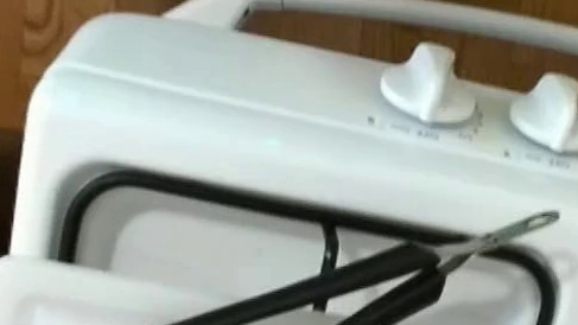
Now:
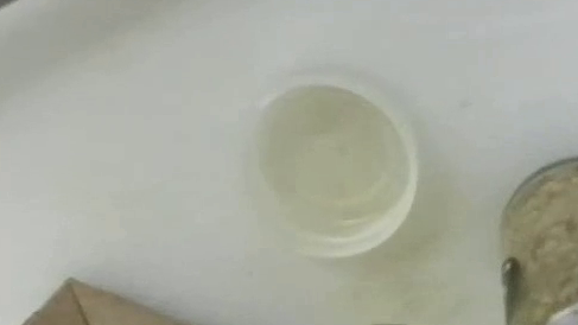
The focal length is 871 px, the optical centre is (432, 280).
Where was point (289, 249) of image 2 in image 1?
out of view
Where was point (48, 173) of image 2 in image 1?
out of view
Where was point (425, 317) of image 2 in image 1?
out of view
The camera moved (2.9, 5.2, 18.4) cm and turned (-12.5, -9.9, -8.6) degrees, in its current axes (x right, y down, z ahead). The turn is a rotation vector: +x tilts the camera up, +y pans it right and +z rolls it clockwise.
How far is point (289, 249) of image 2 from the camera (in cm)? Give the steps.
Same point in image 1: out of view, so can't triangulate
Depth by eye: about 24.3 cm
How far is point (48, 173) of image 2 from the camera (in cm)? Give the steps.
Same point in image 1: out of view, so can't triangulate
Depth by eye: about 23.7 cm
